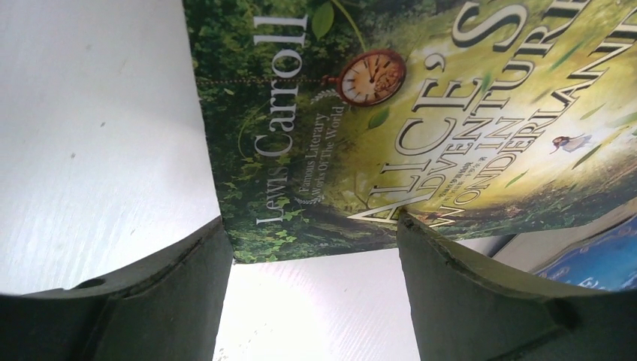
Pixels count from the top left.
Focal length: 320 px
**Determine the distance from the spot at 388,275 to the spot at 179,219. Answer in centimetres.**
15.5 centimetres

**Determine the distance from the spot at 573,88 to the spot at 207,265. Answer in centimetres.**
12.8 centimetres

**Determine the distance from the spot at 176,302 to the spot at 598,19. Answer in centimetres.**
12.8 centimetres

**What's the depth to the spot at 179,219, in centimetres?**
18.2 centimetres

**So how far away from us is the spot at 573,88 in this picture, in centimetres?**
9.6 centimetres

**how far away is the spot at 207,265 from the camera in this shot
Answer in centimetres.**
10.9 centimetres

